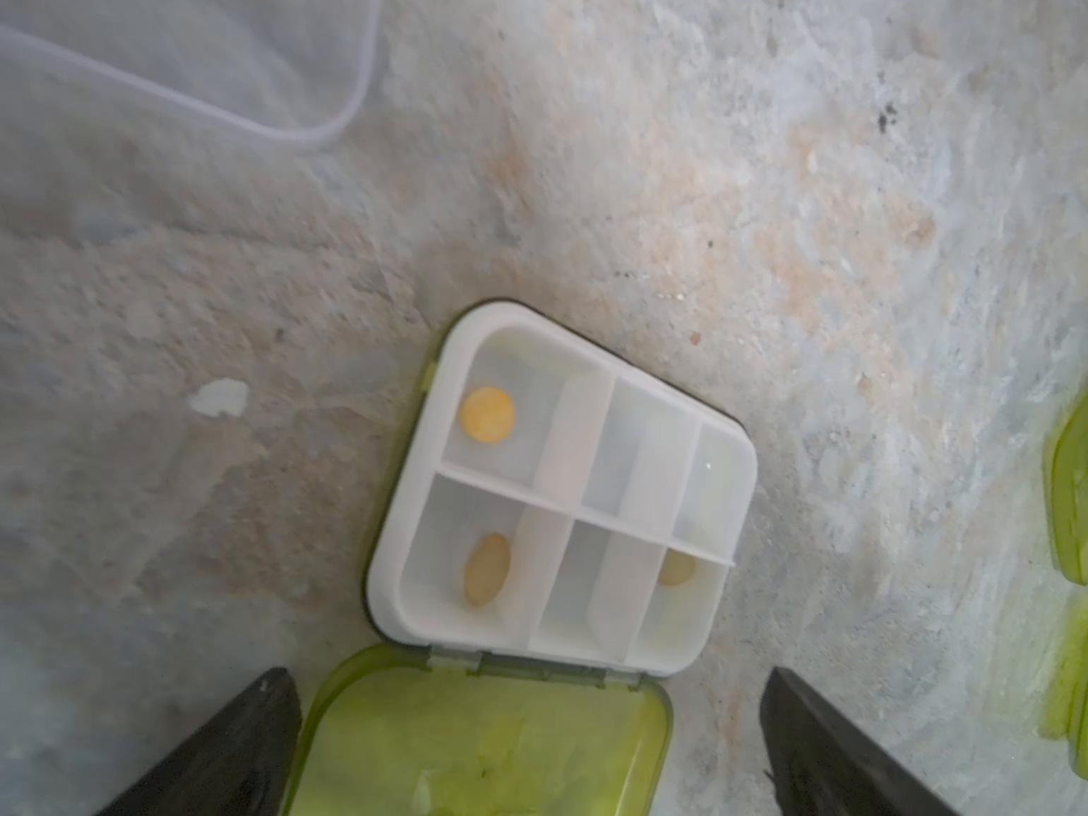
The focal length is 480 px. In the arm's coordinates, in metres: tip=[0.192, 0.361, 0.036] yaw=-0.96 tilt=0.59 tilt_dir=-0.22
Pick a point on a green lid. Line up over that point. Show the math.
Green lid: at (481, 740)
Where the gripper would land: (490, 643)
Offset right in the picture ≈ 0.000 m
Offset up in the picture ≈ -0.027 m
Picture right, in the arm's axes = (cos(yaw), sin(yaw)) = (cos(-0.96), sin(-0.96)) = (0.574, -0.819)
Picture up, in the arm's axes = (-sin(yaw), cos(yaw)) = (0.819, 0.574)
Move = offset right × picture right + offset up × picture up = 0.000 × (0.574, -0.819) + (-0.027) × (0.819, 0.574) = (-0.022, -0.015) m
New position = tip + move = (0.192, 0.361) + (-0.022, -0.015) = (0.170, 0.346) m
Length of the move = √((-0.022)² + (-0.015)²) = 0.027 m
Lined up before moving (within 0.02 m)? 0.027 ≥ 0.02, so no
